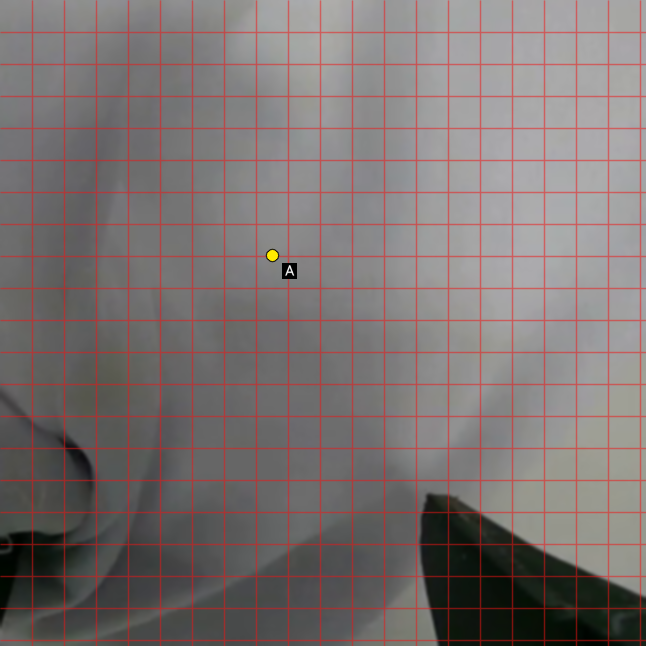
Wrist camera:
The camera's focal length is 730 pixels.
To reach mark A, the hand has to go right.
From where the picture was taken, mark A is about 5 in away.
